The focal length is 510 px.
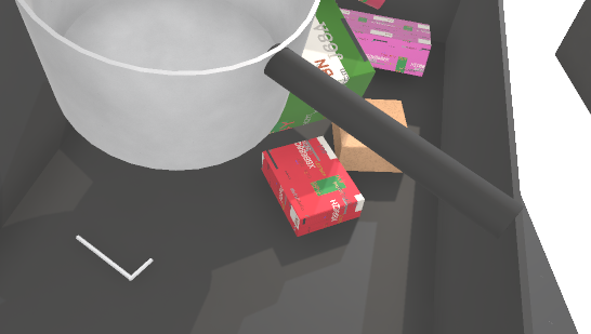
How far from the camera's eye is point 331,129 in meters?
0.575

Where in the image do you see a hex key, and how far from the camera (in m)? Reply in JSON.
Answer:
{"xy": [112, 263], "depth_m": 0.434}

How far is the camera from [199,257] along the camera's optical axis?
448 millimetres

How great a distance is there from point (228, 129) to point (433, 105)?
1.111 ft

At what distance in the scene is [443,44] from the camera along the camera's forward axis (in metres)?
0.706

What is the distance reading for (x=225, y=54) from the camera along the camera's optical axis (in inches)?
17.71

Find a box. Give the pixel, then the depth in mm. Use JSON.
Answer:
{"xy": [311, 185], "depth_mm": 478}

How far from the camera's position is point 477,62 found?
0.481 meters

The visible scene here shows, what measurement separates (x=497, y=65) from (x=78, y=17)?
0.349m

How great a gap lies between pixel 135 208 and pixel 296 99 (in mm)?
183

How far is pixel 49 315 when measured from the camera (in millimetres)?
401

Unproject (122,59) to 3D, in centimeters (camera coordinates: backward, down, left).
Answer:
(-42.6, -8.8, 14.3)

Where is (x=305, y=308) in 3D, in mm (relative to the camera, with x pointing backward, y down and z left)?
(-422, 121, -9)

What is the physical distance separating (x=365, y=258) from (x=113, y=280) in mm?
223

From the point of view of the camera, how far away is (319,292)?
0.433m

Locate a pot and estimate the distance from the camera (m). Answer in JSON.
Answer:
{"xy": [205, 30], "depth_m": 0.459}

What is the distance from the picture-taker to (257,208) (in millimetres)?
491
